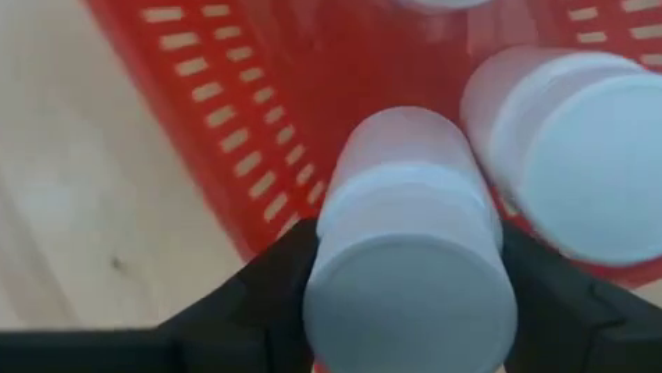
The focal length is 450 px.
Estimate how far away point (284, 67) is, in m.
0.14
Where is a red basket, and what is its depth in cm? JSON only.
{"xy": [207, 74], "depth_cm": 11.3}
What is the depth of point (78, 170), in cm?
16.3
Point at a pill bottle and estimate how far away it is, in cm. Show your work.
Location: (410, 284)
Edge pixels: (317, 255), (499, 255)
Size in pixels = 499 - 317 = 182 px
Physical size ≈ 2.8 cm
Depth = focal length * physical size / size in pixels = 450 * 2.8 / 182 = 6.9 cm
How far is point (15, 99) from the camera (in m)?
0.16
